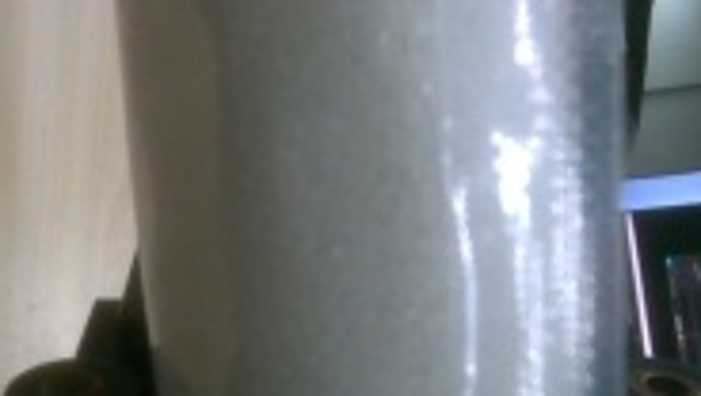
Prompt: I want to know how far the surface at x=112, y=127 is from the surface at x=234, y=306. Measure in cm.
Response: About 27.0 cm.

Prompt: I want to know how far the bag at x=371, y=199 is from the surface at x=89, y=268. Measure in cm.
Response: About 25.3 cm.

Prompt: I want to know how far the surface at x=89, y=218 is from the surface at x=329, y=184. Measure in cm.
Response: About 25.3 cm.

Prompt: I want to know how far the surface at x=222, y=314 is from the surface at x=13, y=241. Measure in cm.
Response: About 21.1 cm.

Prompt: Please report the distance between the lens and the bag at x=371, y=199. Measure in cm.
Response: Close to 5.8 cm.

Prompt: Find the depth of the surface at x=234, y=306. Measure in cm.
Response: About 6.1 cm.

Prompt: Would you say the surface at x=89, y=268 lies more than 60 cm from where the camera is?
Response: no

